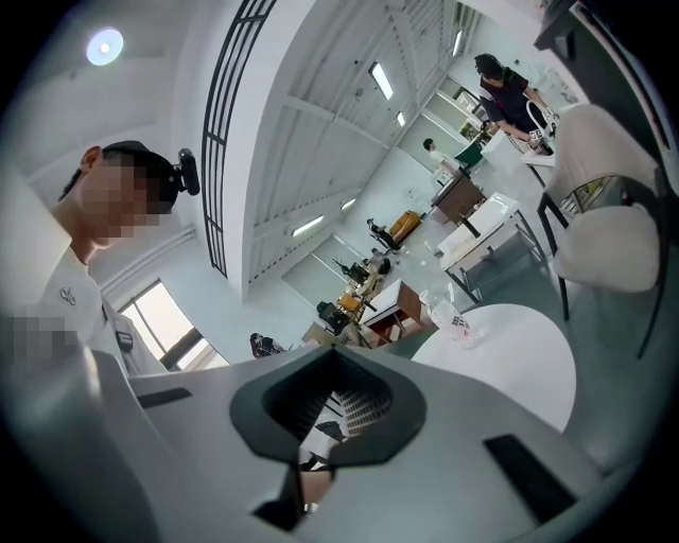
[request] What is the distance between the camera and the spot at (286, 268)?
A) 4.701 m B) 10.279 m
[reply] A
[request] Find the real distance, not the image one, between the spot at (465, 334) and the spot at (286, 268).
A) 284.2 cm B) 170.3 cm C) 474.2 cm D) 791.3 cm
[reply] C
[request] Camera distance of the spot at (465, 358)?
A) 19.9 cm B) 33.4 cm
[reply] B
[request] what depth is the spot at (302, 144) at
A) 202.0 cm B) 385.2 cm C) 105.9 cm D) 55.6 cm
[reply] A
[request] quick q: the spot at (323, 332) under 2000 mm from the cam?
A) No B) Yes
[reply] A
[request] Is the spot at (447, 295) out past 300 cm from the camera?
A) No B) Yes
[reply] A
